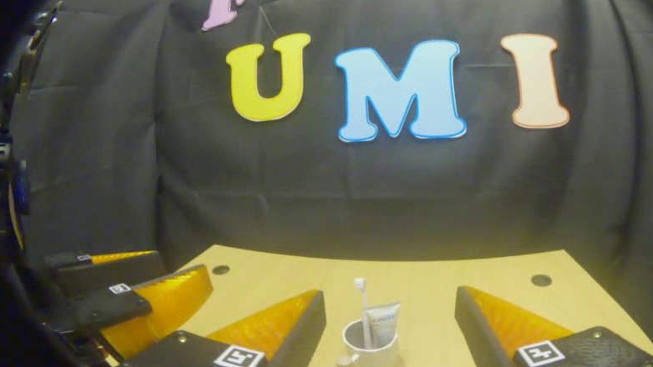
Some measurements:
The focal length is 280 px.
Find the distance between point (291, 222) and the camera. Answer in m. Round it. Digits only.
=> 0.91
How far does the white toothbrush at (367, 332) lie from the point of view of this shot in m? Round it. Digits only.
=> 0.31
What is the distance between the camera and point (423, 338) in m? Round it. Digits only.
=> 0.40
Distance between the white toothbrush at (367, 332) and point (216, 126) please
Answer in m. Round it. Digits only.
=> 0.89
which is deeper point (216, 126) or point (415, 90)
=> point (216, 126)
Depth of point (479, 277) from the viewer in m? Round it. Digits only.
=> 0.55
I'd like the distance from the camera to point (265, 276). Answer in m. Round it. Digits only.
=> 0.68
